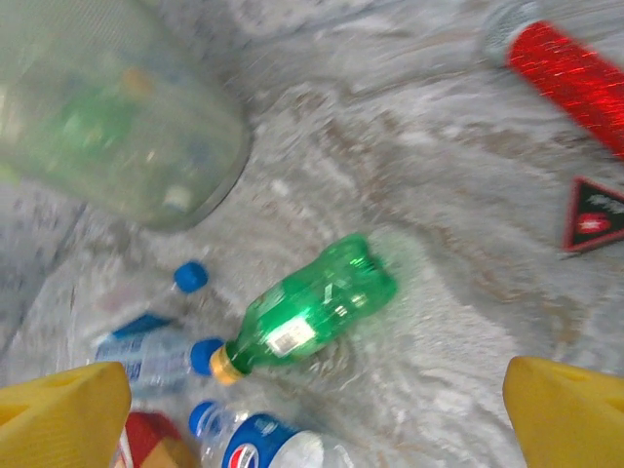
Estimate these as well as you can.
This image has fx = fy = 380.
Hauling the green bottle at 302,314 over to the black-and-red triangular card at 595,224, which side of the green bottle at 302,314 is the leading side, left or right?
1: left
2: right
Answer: 2
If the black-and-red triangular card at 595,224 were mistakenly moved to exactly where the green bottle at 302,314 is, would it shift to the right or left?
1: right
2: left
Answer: 2
